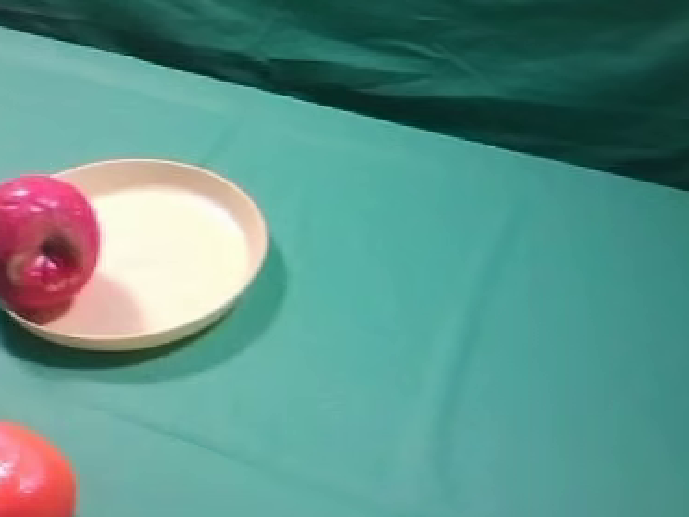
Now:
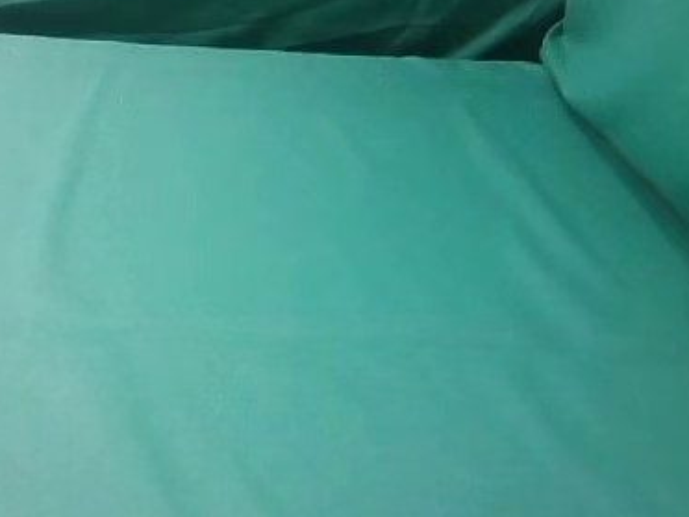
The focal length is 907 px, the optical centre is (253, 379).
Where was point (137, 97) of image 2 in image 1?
[541, 245]
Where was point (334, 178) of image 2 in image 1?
out of view
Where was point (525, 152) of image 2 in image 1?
out of view
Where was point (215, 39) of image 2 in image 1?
[632, 160]
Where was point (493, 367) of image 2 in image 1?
out of view
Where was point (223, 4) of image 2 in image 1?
[650, 130]
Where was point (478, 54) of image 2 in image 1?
out of view
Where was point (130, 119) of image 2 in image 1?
[530, 277]
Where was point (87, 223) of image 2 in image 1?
[473, 412]
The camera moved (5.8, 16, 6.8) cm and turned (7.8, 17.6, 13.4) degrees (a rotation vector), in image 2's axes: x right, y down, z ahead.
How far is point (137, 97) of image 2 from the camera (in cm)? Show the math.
Match in image 1: (541, 245)
Lens distortion: small
Corrected for the turn = (541, 245) rotated by (-7.8, -17.6, -13.4) degrees = (231, 344)
Shift in y = 344 − 97 = 247 px
Pixels from centre = 344 − 379 = -35 px
Depth = (focal length × move down − pixels from centre × move ahead) / shift = (907 × 16 − (-35) × 6.8) / 247 = (14512 − (-238)) / 247 = 14750 / 247 = 59.7 cm
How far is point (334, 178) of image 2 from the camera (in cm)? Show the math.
Match in image 1: out of view, so can't triangulate
Depth by eye ≈ 51.9 cm
